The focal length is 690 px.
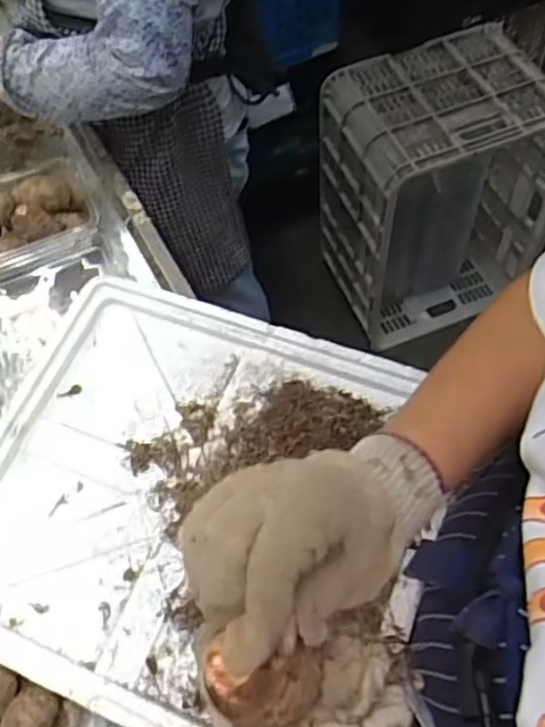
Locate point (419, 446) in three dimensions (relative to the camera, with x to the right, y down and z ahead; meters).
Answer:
(0.084, 0.047, 0.396)

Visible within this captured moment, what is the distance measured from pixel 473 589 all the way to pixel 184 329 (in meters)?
0.432

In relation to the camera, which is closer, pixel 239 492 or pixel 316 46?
pixel 239 492

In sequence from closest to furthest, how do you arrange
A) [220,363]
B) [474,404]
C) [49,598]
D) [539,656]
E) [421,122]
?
[539,656]
[474,404]
[49,598]
[220,363]
[421,122]

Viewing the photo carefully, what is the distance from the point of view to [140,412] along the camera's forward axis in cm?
71.7

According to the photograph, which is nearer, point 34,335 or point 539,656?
point 539,656

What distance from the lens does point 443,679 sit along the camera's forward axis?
43.6 centimetres

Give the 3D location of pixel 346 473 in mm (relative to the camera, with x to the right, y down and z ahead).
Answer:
(38, 56, 353)

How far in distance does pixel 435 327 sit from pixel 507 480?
1.303 metres

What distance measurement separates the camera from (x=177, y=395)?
0.723 m

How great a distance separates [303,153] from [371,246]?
0.475 metres

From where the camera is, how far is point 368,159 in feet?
4.276

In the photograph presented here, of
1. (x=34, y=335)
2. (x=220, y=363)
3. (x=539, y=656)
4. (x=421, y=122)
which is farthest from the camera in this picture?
(x=421, y=122)

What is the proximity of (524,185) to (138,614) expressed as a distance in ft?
4.386

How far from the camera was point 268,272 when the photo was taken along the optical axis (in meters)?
1.733

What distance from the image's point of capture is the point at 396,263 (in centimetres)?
163.0

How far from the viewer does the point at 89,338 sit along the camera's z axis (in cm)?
76.4

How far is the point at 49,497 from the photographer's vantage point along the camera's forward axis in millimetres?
685

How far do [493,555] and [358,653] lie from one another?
0.108 meters

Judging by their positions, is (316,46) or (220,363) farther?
(316,46)

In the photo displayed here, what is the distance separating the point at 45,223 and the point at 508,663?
68.1 cm

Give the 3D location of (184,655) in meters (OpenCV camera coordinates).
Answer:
(-0.076, 0.252, 0.608)

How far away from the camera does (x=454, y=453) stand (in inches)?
15.78
